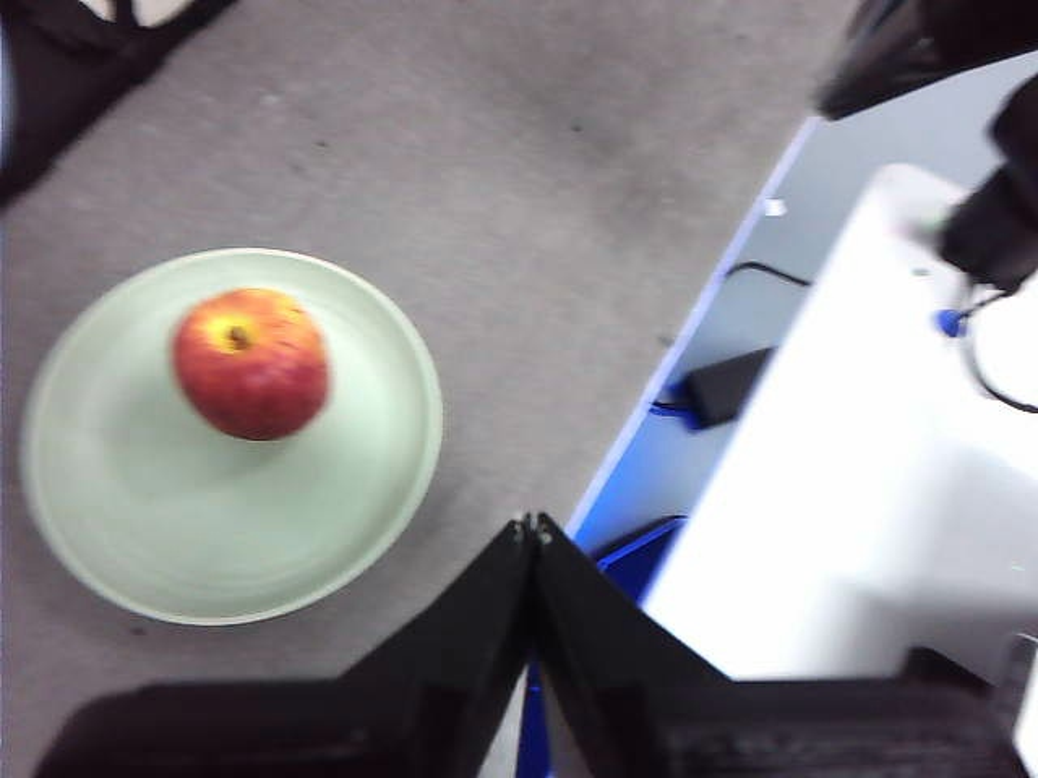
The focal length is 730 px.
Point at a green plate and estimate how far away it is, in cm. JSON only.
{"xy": [197, 525], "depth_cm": 37.0}
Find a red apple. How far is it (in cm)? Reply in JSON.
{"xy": [250, 363], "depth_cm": 33.7}
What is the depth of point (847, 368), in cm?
44.0
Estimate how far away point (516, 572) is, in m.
0.11
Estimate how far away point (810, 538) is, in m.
0.40
